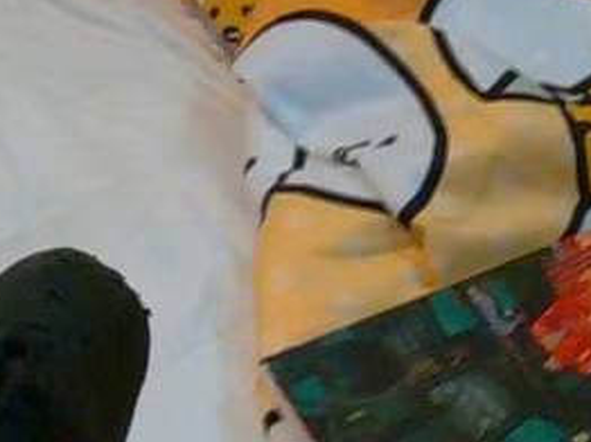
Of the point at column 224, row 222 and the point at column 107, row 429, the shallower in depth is the point at column 107, row 429.
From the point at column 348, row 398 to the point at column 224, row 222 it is 0.143 m.
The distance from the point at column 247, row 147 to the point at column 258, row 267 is 0.083 m.
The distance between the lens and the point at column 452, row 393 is 0.305 m.
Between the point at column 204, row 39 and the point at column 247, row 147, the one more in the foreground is the point at column 247, row 147.
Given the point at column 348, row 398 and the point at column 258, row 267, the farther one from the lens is the point at column 258, row 267.
